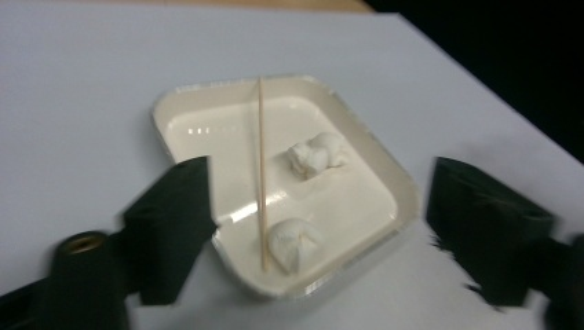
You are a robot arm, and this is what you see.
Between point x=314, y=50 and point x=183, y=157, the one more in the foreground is point x=183, y=157.
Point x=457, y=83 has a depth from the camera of 421 millimeters.
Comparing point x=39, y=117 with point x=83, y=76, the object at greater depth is point x=83, y=76.
